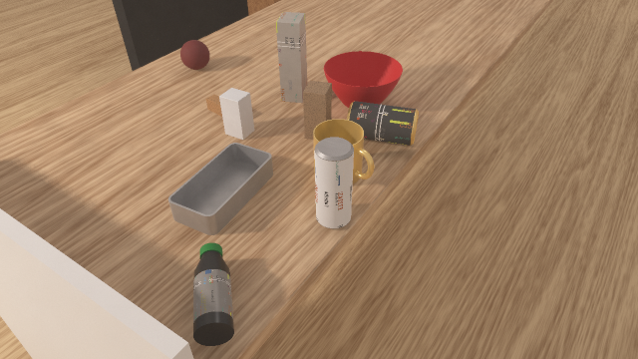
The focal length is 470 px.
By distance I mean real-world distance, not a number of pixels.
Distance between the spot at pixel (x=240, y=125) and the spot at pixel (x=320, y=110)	150mm
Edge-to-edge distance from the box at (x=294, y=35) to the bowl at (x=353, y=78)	41mm
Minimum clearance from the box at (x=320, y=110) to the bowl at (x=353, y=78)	47mm
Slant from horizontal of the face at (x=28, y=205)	0°
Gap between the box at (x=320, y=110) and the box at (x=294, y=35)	90mm
